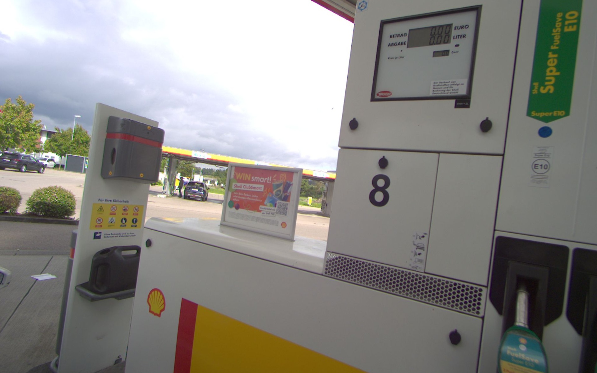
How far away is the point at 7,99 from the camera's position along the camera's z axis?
105 ft

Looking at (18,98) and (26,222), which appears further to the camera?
(18,98)

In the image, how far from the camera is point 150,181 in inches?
79.7

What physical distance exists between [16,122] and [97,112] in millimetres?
42563

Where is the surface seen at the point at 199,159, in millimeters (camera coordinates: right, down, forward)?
(-9125, -3092, 27766)

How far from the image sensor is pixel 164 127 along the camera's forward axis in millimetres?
2048

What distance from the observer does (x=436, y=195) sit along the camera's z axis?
89.3ft

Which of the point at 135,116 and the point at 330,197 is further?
the point at 330,197

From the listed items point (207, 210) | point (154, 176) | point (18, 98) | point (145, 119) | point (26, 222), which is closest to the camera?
point (154, 176)

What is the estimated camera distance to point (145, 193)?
2.22 meters

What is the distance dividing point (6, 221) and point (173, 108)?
8.23 metres

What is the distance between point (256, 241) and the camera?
918 cm

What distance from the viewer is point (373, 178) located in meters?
26.8

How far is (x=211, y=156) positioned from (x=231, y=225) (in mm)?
11343

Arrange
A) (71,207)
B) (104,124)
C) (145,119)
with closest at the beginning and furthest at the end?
(104,124) → (145,119) → (71,207)

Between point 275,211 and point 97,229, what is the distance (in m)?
17.6

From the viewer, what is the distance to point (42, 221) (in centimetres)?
763

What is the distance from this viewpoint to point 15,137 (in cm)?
3353

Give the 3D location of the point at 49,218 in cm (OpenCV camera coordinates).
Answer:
(-652, 59, 800)

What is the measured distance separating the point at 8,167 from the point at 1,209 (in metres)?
27.7

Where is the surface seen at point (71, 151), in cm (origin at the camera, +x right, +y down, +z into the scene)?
(-3360, -621, 4521)

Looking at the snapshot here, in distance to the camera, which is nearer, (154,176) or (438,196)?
(154,176)

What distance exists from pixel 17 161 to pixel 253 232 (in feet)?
93.4
